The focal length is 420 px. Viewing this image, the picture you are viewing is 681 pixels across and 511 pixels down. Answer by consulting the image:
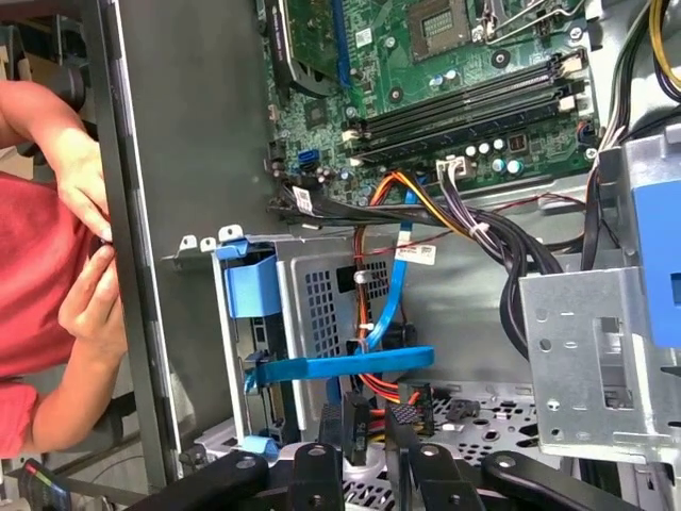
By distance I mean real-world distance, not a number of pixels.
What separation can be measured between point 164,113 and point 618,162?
24.8 centimetres

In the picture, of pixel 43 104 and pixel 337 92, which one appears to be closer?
pixel 337 92

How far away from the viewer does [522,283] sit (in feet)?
0.465

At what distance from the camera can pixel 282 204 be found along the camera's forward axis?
0.324m

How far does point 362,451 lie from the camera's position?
15.9 centimetres

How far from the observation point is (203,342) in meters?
0.280

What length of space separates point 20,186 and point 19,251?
0.361 feet

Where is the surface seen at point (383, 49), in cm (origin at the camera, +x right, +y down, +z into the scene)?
(3.5, -15.9, 31.8)

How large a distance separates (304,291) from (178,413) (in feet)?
0.345

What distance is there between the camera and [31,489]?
951mm

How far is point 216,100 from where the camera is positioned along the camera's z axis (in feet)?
1.050

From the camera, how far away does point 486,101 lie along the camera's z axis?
0.274 m

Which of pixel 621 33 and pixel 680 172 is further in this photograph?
pixel 621 33

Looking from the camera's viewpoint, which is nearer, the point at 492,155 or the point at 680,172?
the point at 680,172

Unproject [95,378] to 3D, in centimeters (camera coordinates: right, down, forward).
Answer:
(-33.3, 16.2, 57.4)

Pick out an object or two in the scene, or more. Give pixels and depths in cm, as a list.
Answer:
- perforated cage [331, 309]: 25.3 cm

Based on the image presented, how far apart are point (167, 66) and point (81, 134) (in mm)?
362

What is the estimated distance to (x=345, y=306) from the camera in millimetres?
266
